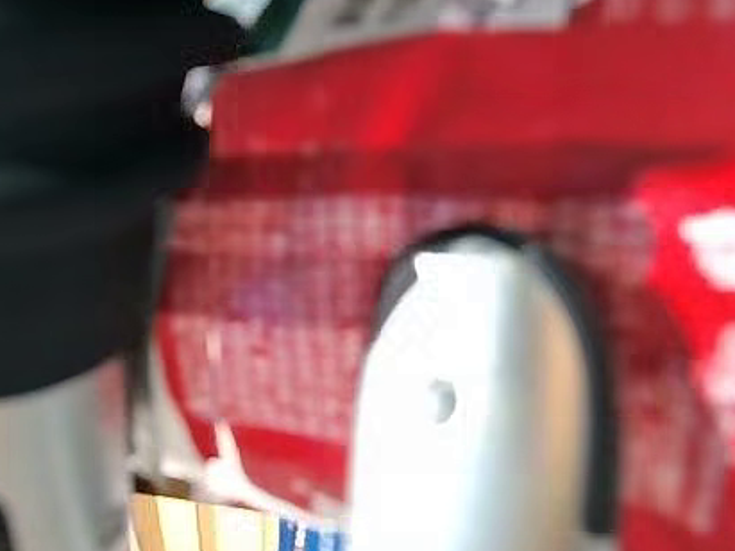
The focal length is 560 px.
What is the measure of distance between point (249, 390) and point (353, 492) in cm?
1.9

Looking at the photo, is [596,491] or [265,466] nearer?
[596,491]

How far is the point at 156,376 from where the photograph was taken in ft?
0.240

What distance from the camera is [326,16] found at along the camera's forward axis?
0.231 ft

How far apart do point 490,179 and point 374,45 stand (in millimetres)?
21

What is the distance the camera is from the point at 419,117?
6.4cm

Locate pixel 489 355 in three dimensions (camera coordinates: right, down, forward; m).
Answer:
(0.012, 0.008, 0.056)

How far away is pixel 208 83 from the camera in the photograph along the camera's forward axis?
0.066 meters

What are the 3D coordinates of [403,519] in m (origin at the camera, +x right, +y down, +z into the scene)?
(0.004, 0.028, 0.065)

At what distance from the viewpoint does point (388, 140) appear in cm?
6.5

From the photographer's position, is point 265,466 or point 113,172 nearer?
point 113,172

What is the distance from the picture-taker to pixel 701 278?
59mm

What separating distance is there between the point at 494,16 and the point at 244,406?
57 mm

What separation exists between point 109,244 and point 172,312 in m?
0.016

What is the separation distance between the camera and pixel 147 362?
7.1 centimetres

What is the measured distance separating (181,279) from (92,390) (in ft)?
0.056

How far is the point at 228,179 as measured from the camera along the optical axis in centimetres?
6.8

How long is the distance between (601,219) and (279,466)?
5.2 centimetres

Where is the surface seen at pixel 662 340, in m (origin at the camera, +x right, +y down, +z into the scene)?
(0.029, 0.007, 0.060)

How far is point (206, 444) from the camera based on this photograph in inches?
3.07
